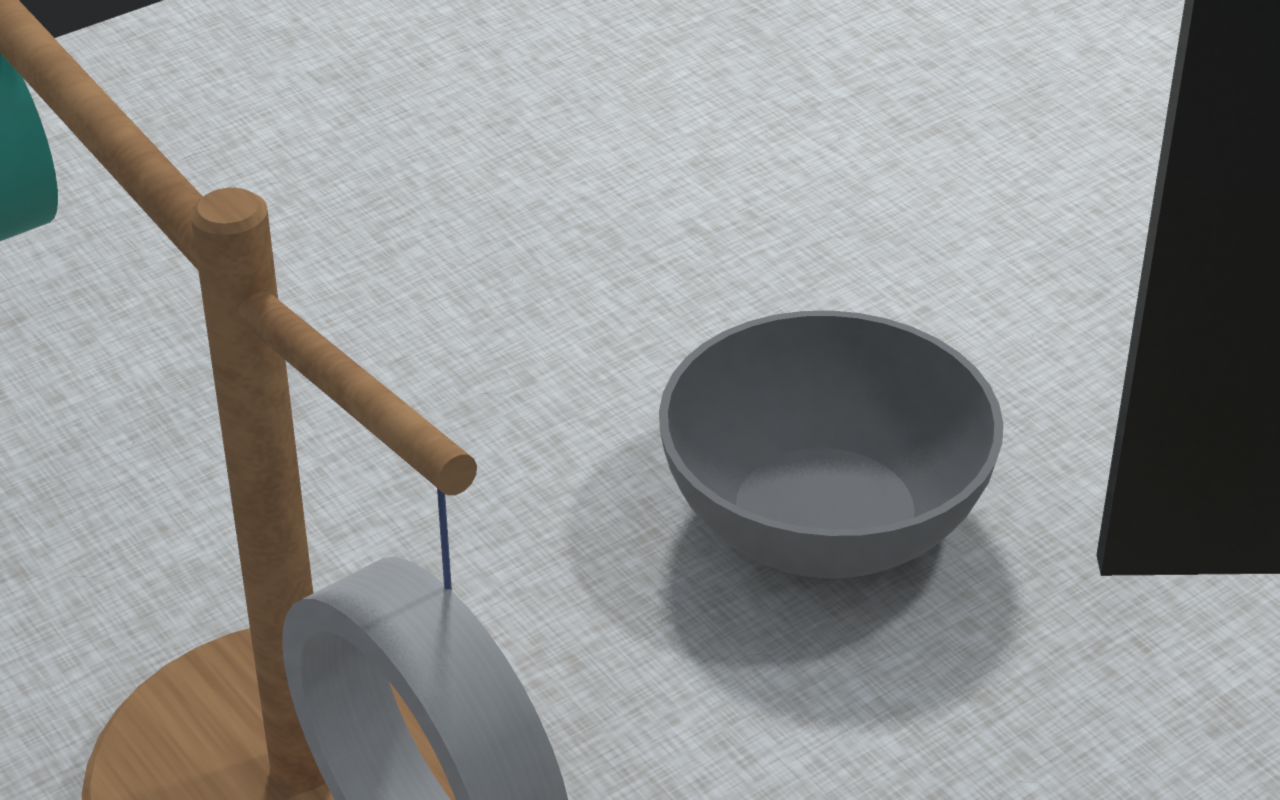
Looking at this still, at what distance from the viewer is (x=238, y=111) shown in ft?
3.480

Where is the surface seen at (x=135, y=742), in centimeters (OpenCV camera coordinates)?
(-15.4, 10.5, 77.6)

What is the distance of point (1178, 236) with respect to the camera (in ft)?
2.027

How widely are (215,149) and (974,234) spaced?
1.018ft

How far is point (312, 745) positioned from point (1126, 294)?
1.390 ft

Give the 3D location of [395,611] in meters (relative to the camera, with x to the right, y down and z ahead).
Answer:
(-0.058, 0.050, 0.606)

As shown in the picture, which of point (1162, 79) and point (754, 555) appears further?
point (1162, 79)

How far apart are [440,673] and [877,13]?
0.593m

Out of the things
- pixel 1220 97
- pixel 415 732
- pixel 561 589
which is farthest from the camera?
pixel 561 589

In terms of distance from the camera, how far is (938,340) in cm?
87.3

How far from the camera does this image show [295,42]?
1101 millimetres

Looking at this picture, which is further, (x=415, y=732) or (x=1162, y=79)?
(x=1162, y=79)

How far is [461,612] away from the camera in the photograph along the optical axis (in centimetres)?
60.6

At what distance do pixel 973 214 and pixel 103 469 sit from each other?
0.353 metres

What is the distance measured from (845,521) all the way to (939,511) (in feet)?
0.206

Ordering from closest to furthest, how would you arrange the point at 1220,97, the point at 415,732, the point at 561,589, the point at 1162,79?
the point at 1220,97, the point at 415,732, the point at 561,589, the point at 1162,79

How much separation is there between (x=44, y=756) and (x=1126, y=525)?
343 millimetres

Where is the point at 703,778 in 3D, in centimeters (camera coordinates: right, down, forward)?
(2.0, 11.7, 78.3)

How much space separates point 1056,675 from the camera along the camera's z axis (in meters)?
0.815

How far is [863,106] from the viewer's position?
3.487 feet

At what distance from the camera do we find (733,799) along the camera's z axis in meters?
0.776

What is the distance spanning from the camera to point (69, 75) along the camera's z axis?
0.690 m
